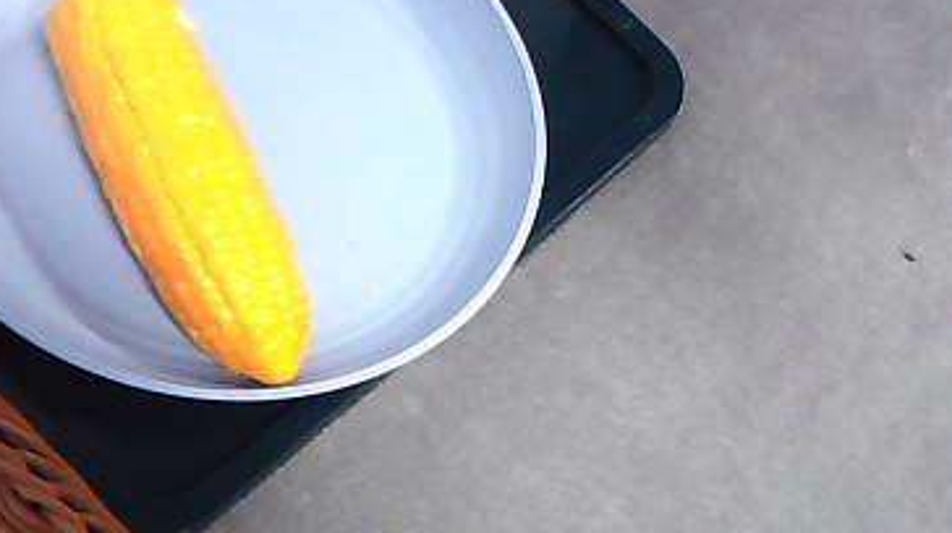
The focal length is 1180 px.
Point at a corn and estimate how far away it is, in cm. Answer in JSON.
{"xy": [189, 194], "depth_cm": 35.8}
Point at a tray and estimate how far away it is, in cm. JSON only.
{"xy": [171, 463], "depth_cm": 36.6}
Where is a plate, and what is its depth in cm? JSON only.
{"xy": [367, 58], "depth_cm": 43.7}
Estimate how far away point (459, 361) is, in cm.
40.6
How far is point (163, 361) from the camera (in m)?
0.363
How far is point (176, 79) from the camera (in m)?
0.374
